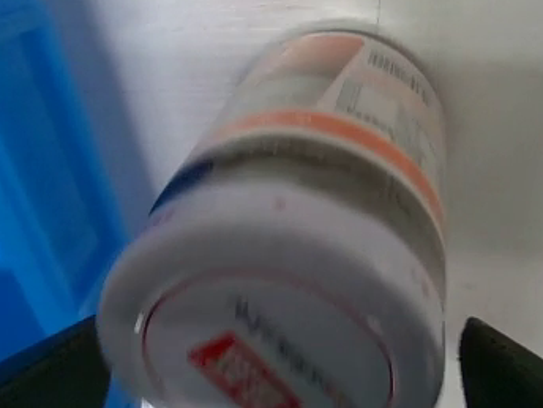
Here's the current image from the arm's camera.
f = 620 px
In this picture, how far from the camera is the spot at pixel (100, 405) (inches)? about 5.5 inches
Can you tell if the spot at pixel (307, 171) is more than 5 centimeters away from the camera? yes
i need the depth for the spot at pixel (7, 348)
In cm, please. about 21.1 centimeters
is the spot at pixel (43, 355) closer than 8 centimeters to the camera no
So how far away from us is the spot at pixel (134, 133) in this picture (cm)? about 19.8 centimeters
